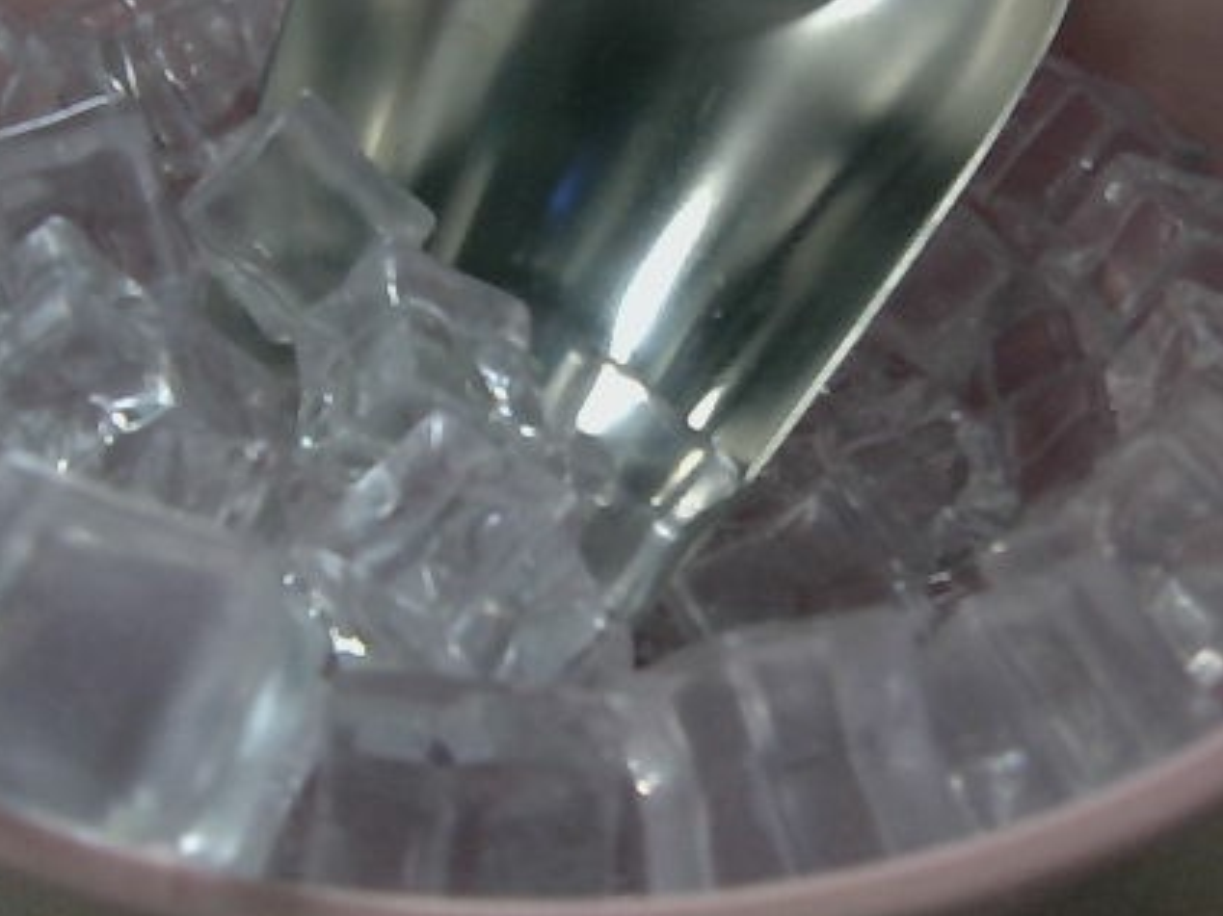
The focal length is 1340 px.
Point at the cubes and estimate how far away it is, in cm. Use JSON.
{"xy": [91, 637], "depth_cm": 9.3}
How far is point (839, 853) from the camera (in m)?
0.105
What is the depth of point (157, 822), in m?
0.093
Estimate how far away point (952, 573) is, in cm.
16.2
